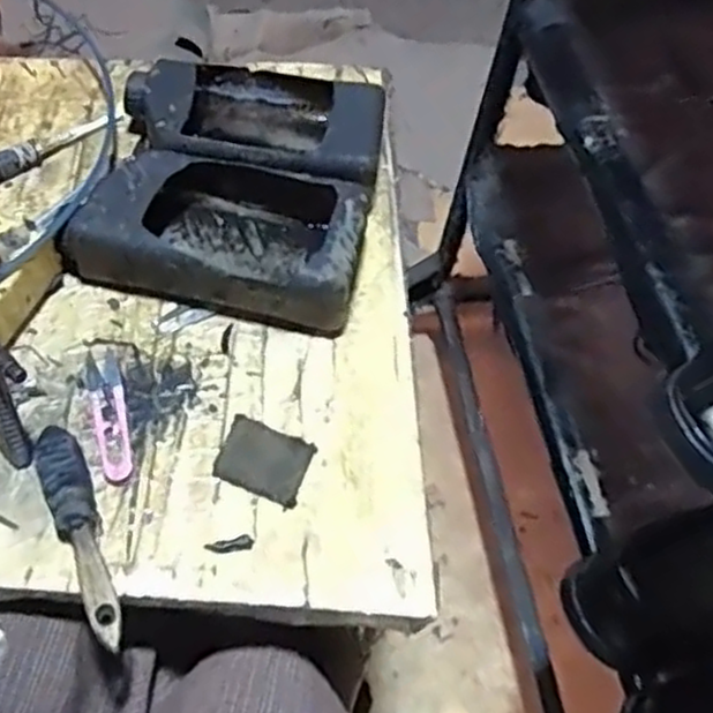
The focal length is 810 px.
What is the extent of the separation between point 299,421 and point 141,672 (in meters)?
0.182

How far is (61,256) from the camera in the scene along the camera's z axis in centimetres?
59.0

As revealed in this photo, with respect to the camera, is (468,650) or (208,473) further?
(468,650)

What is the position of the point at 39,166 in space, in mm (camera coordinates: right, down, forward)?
(-278, -163, 659)

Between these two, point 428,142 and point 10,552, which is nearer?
point 10,552

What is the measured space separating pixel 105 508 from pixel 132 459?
0.112ft

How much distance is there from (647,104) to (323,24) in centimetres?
109.2

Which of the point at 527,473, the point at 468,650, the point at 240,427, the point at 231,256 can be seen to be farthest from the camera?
the point at 527,473

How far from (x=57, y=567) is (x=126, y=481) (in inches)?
2.48

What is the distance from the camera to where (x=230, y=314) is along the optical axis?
1.974 ft

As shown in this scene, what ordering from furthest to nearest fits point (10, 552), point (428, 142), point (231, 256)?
point (428, 142)
point (231, 256)
point (10, 552)

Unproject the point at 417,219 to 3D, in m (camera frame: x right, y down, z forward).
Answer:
(0.094, -0.223, 1.310)

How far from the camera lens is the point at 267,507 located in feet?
1.721

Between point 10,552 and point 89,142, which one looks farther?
point 89,142

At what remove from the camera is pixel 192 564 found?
1.646 feet

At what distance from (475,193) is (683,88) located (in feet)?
0.904

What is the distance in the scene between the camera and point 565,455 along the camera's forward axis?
0.754 metres

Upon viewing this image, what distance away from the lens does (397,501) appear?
541 millimetres

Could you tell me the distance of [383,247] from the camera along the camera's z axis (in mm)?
646

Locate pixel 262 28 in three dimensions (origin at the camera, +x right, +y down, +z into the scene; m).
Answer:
(-0.191, -0.678, 1.572)

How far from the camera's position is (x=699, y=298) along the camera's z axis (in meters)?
0.565

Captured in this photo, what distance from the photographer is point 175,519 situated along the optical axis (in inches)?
20.33

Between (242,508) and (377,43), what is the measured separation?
1324mm
